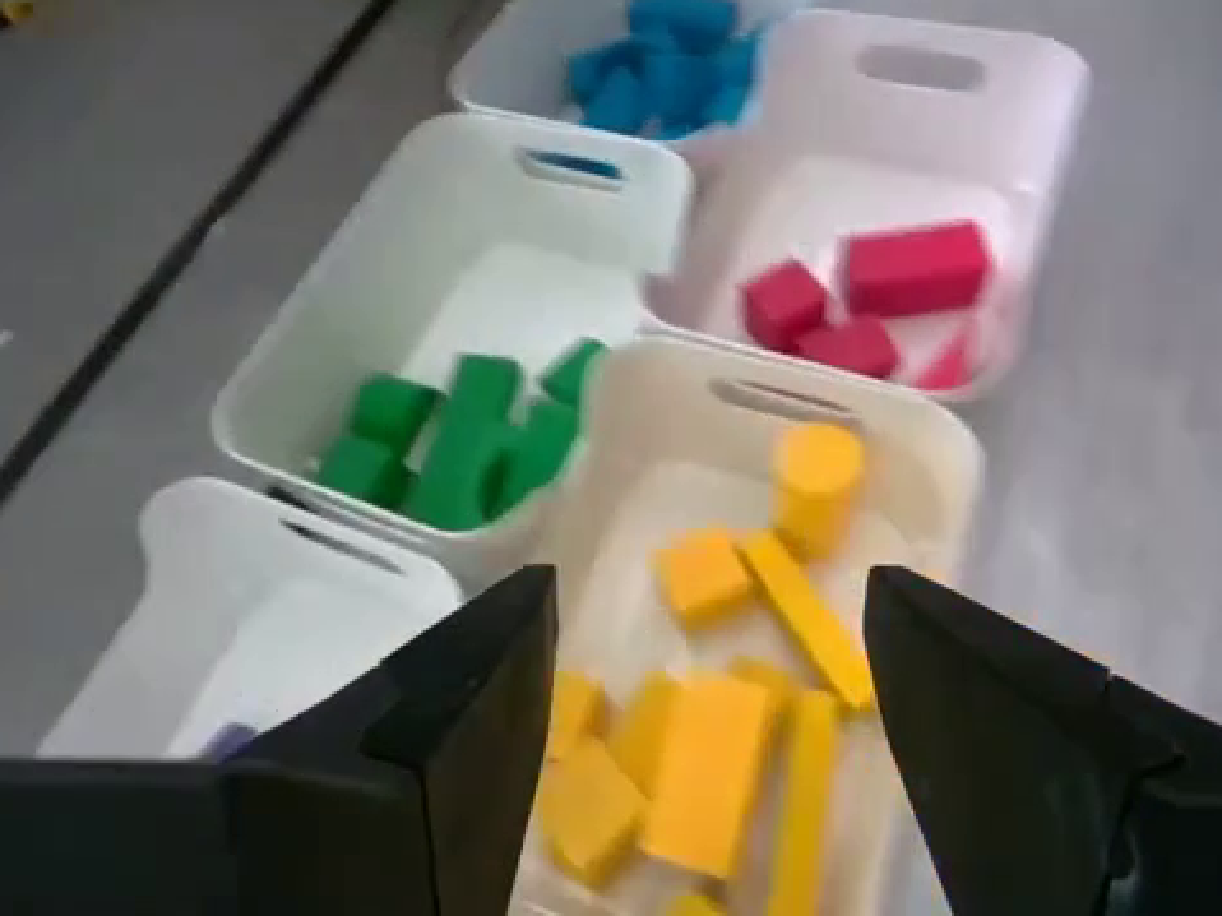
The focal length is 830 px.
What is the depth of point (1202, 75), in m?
0.440
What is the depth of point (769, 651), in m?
0.320
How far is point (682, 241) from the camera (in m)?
0.358
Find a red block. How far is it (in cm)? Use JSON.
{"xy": [914, 269], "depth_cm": 36.4}
